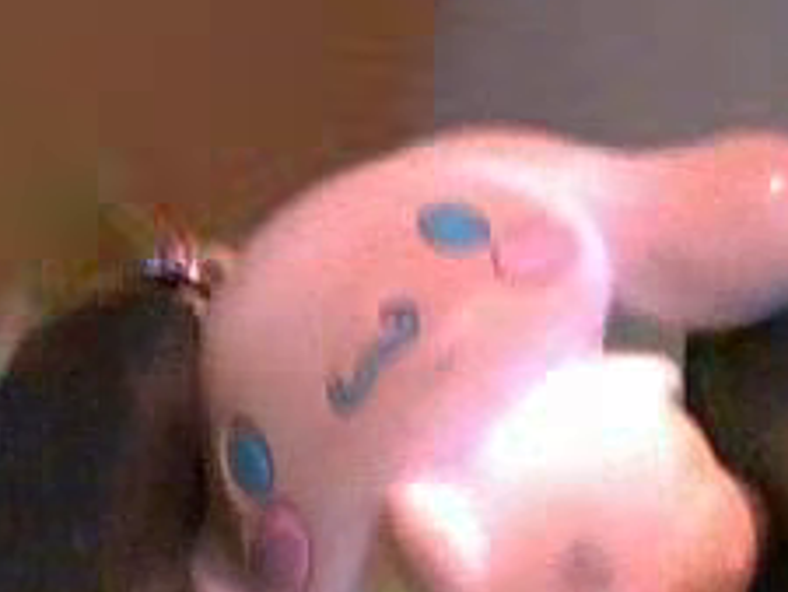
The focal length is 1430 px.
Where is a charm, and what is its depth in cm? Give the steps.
Pixel: (429, 415)
Opposite edges: (216, 493), (748, 500)
Apparent span = √((748 - 216)² + (500 - 493)²) = 532 px
Actual span ≈ 3.1 cm
Depth = focal length × actual span / apparent span = 1430 × 3.1 / 532 = 8.3 cm
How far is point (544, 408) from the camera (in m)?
0.08
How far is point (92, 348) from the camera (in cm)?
8.4
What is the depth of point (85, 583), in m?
0.07
